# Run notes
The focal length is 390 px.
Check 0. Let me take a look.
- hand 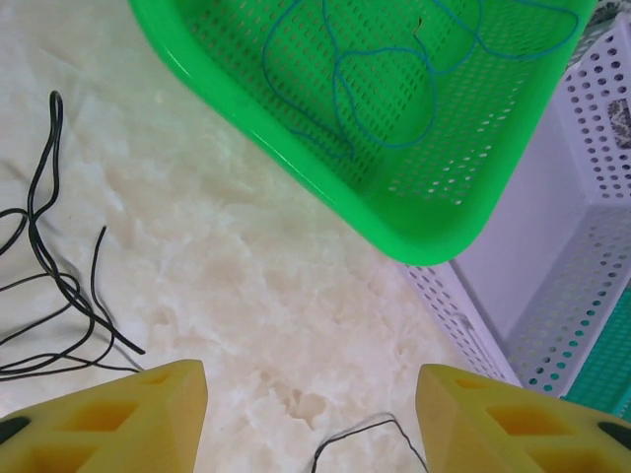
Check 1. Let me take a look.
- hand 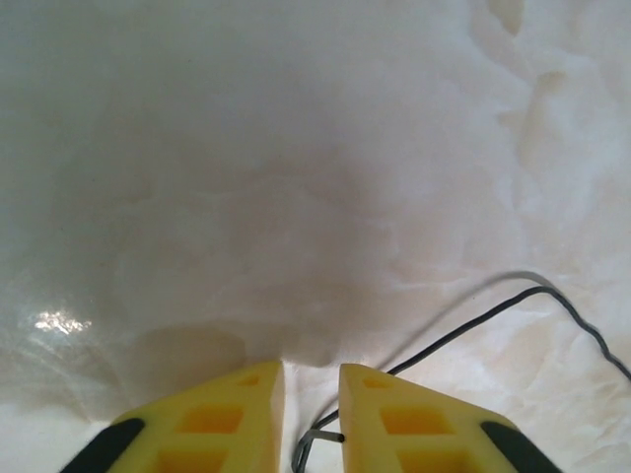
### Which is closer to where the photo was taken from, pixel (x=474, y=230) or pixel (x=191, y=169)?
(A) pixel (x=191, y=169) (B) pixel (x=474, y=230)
(A)

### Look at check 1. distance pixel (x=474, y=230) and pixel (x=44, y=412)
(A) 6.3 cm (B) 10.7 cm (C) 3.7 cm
(B)

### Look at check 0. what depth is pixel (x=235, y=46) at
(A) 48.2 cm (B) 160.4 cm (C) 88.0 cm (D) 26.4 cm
(D)

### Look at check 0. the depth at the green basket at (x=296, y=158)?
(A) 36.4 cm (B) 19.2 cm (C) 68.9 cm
(B)

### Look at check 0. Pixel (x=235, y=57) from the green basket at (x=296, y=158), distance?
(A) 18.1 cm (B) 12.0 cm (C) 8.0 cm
(B)

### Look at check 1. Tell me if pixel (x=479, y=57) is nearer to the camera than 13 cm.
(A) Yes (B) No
(A)

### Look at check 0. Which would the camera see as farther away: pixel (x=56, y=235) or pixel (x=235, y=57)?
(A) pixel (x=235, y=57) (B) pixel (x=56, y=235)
(A)

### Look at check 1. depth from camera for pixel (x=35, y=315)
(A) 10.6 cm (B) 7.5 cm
(B)

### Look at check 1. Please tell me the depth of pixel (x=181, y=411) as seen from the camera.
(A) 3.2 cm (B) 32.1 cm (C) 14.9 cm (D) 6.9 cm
(D)

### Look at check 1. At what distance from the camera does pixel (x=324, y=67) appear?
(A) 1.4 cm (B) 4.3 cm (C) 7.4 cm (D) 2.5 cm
(C)

